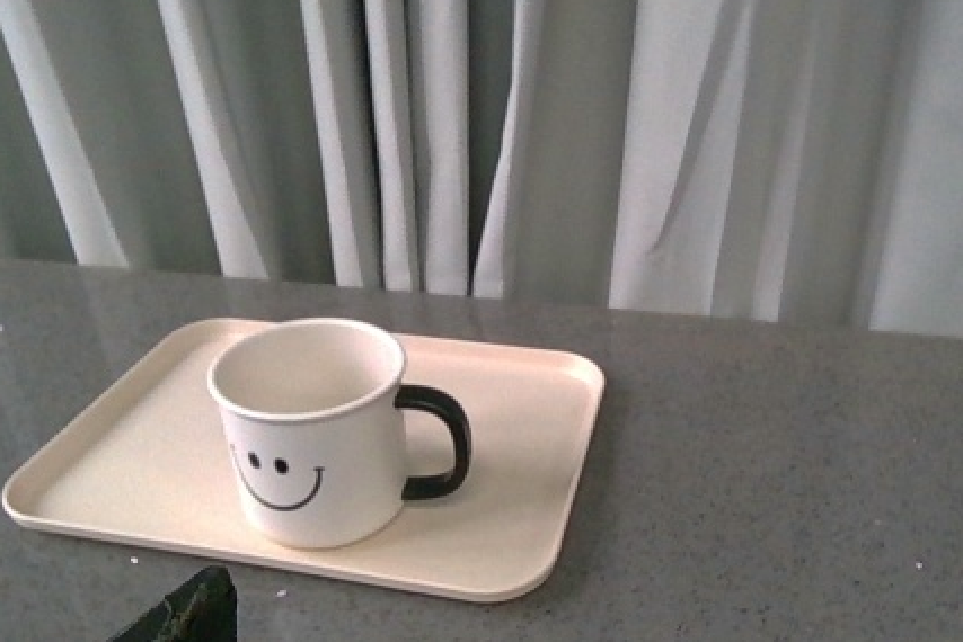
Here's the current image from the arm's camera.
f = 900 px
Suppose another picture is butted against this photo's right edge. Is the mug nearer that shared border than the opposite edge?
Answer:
no
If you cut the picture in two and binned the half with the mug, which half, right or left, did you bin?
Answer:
left
